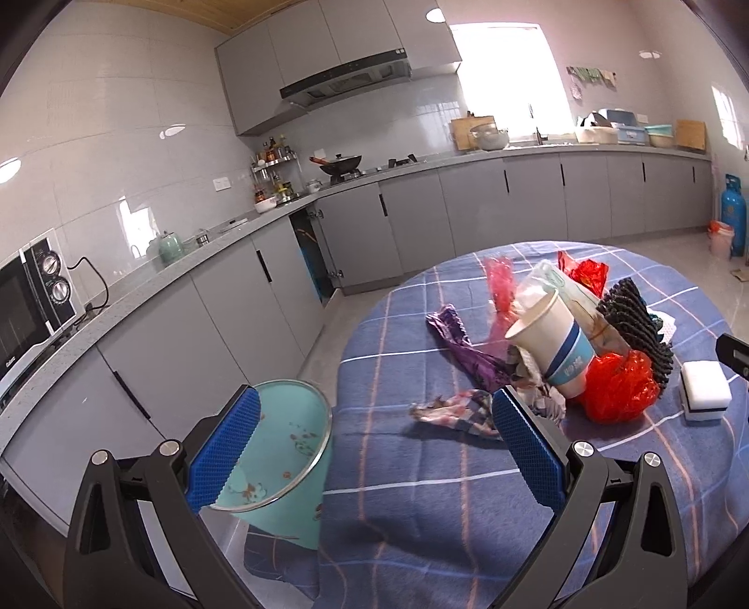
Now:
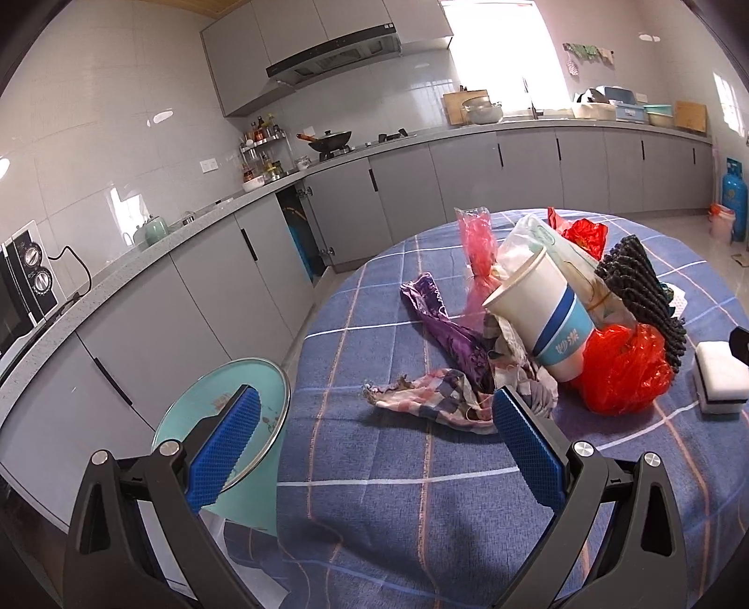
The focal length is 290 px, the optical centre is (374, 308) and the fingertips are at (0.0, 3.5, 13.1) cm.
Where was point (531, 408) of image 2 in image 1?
[544, 417]
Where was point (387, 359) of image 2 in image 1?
[421, 381]
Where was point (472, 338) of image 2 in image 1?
[495, 364]
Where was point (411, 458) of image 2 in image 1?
[450, 462]
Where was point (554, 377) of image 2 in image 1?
[563, 395]
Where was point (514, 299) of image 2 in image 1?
[533, 333]
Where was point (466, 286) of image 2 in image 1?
[488, 319]
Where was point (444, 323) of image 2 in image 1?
[470, 351]
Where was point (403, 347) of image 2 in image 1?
[434, 371]
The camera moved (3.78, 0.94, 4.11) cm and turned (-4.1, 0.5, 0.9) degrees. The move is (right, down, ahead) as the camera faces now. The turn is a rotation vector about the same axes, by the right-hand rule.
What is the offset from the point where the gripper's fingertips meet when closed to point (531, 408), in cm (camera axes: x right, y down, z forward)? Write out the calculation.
Match in image 1: (544, 417)
Lens distortion: too large to triangulate
Estimated depth ≈ 15.6 cm
Right of the camera ≈ 9.9 cm
Down from the camera ≈ 6.3 cm
Offset = (right, down, depth) − fingertips = (9.9, 6.3, 15.6) − (0.0, 3.5, 13.1) = (9.9, 2.8, 2.5) cm
Between the fingers? no
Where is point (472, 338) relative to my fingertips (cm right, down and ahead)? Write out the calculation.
Match in image 1: (495, 364)
Lens distortion: too large to triangulate
Estimated depth ≈ 22.6 cm
Right of the camera ≈ 7.9 cm
Down from the camera ≈ 2.5 cm
Offset = (right, down, depth) − fingertips = (7.9, 2.5, 22.6) − (0.0, 3.5, 13.1) = (7.9, -1.0, 9.5) cm
Between the fingers? no
